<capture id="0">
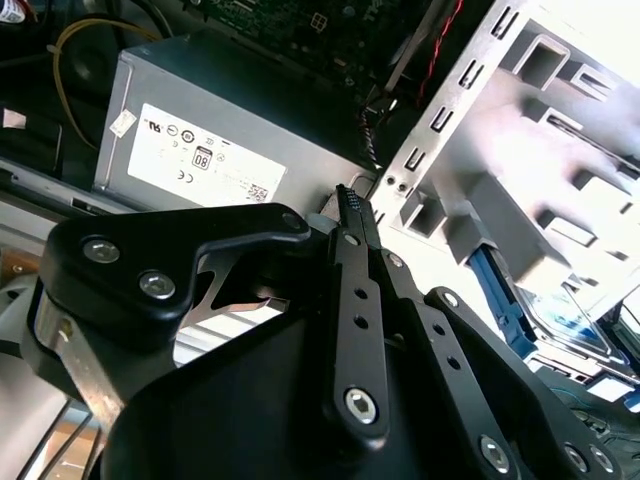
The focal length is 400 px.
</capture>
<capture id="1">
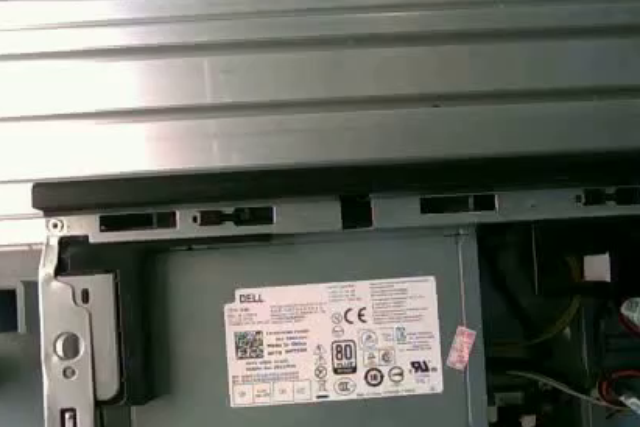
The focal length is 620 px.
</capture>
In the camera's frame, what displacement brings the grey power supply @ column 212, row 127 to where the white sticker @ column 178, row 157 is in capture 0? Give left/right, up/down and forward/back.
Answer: 21 mm to the left, 13 mm down, 9 mm forward
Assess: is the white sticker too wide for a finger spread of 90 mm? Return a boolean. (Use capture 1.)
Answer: false
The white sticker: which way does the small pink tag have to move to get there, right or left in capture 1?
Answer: left
